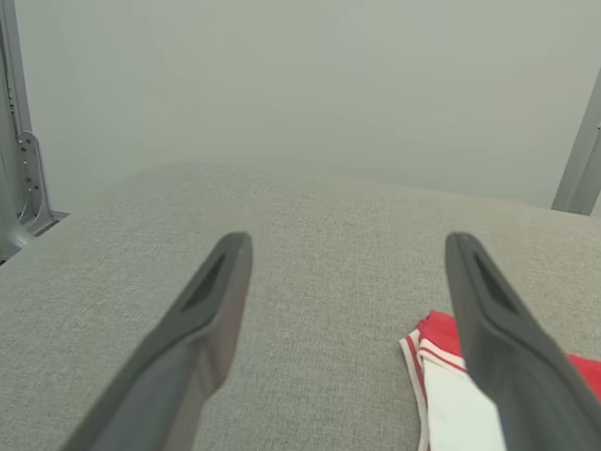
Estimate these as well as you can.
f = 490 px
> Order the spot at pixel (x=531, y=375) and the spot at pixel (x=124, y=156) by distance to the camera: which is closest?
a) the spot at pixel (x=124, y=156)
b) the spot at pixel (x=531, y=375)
b)
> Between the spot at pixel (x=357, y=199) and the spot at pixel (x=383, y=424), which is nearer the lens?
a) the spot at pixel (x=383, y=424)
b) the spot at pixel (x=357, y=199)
a)
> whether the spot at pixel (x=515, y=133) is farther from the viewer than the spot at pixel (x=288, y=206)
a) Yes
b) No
a)
